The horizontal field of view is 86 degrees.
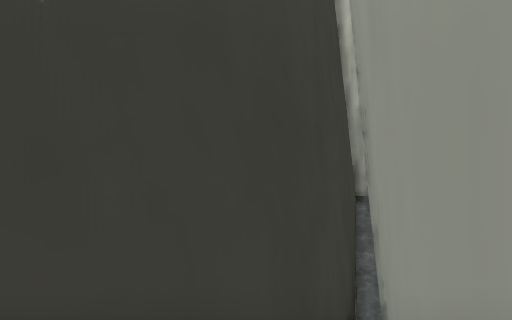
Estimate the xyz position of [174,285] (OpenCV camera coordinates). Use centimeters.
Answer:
(-4.0, 6.1, 13.3)

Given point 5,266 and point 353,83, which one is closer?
point 5,266

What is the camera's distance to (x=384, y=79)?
95 mm

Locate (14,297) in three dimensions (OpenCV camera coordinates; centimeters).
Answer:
(-6.5, 3.7, 7.4)

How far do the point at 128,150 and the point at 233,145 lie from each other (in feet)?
0.331

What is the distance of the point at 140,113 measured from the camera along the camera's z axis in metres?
0.123

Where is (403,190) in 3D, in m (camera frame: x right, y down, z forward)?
(0.040, 0.008, 0.074)

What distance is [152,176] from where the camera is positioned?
126 millimetres

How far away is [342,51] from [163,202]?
88.05 inches

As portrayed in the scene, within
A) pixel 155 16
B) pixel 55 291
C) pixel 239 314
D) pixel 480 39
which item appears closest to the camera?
pixel 480 39

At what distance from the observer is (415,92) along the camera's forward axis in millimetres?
47

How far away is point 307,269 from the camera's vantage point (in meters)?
0.401

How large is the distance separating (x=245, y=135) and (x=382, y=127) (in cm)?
12.7

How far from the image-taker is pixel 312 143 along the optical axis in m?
0.542

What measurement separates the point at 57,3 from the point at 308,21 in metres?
0.649

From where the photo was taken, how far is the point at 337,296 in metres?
0.676

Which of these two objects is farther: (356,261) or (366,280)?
(356,261)

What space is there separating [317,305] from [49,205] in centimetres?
45.2

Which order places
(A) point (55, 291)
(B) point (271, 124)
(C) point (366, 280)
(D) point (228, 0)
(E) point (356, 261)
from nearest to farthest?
(A) point (55, 291) < (D) point (228, 0) < (B) point (271, 124) < (C) point (366, 280) < (E) point (356, 261)

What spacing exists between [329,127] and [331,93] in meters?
0.244

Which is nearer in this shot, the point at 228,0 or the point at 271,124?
the point at 228,0

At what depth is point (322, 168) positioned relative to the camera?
639 millimetres

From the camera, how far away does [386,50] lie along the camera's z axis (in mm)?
81
